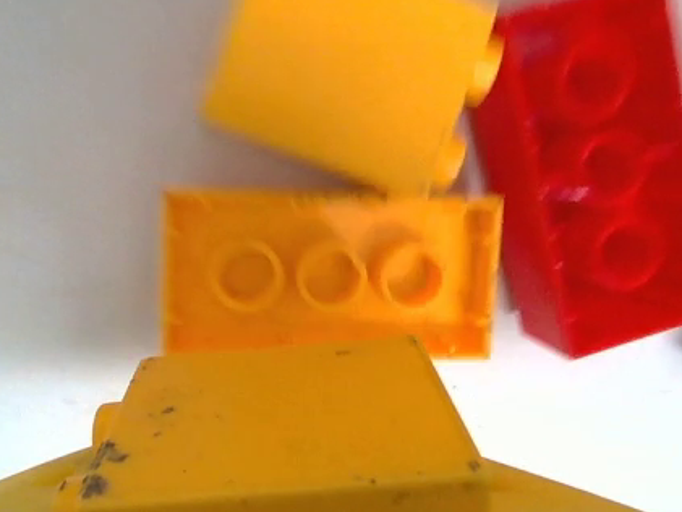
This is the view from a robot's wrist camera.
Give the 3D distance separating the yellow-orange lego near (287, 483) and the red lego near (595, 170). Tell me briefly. 0.088 m or so.
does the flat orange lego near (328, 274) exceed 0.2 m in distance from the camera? No.
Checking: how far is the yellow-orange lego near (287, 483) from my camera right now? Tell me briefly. About 0.058 m.
